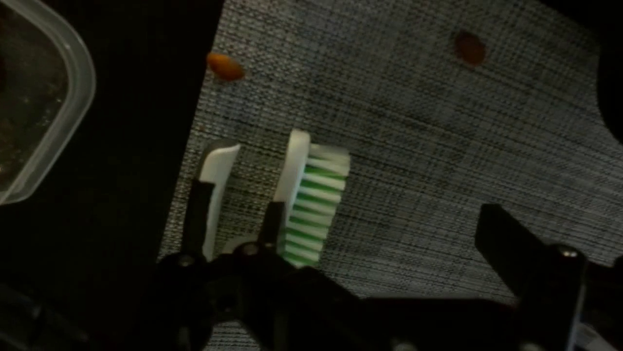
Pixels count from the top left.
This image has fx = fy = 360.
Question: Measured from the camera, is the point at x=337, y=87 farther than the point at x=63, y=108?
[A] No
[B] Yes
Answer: B

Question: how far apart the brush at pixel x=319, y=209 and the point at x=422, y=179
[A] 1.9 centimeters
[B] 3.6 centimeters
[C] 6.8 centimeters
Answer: C

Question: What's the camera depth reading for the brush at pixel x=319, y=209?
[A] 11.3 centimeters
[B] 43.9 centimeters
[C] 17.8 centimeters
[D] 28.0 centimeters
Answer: C

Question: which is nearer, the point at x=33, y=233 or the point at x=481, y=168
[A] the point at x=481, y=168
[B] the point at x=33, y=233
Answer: B

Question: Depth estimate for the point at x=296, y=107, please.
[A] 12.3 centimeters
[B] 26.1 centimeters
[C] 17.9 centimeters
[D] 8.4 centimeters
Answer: C

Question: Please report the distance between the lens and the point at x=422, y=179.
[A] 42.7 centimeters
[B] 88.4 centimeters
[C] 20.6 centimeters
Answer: C

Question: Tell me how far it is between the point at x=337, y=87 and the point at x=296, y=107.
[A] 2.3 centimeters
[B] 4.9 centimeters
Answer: A

